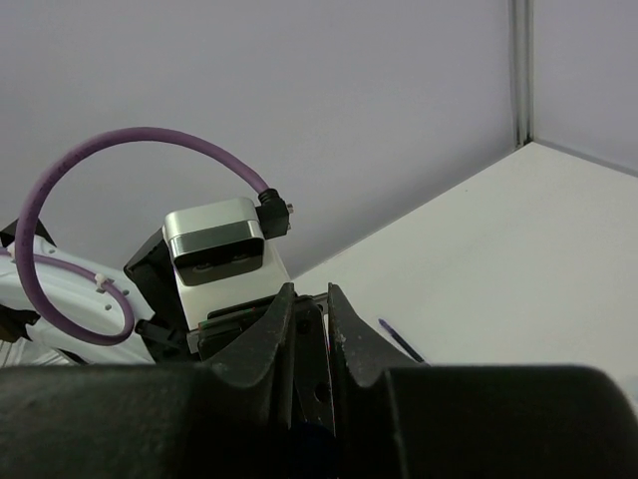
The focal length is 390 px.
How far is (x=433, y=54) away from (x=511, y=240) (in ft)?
1.195

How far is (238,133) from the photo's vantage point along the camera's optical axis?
0.648 meters

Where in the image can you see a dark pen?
[402, 340]

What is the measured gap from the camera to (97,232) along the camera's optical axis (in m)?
0.639

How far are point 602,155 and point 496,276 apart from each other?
0.364m

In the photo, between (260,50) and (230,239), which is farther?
(260,50)

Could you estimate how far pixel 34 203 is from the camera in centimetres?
18.6

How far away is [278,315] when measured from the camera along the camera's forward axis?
0.363ft

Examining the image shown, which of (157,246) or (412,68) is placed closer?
(157,246)

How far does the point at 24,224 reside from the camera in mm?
189

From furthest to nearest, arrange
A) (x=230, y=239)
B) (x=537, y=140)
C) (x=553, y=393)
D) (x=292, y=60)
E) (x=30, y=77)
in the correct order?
(x=537, y=140)
(x=292, y=60)
(x=30, y=77)
(x=230, y=239)
(x=553, y=393)

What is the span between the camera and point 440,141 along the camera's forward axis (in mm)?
810

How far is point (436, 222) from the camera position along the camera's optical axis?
745 mm

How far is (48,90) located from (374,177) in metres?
0.557

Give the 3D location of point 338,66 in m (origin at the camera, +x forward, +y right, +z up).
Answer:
(0.655, 0.036, 0.293)

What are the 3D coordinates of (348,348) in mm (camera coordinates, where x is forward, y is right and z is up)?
(87, 7, -24)

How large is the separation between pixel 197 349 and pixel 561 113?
84.6 cm

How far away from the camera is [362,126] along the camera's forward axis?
0.727 metres
